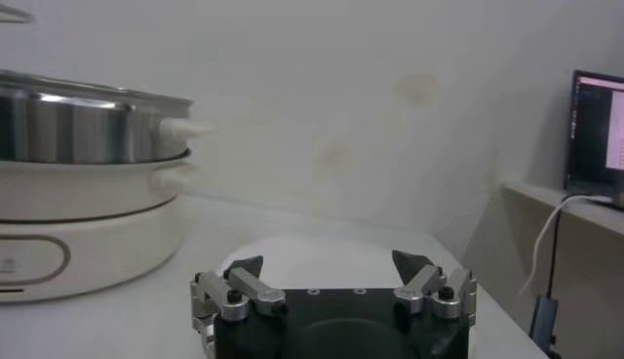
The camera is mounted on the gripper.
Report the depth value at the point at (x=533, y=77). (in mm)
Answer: 698 millimetres
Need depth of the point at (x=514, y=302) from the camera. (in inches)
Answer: 31.9 inches
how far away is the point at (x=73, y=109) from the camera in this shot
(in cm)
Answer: 29.6 centimetres
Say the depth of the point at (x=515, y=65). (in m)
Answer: 0.692 metres
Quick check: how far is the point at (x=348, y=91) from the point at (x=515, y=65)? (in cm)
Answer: 36.7 centimetres
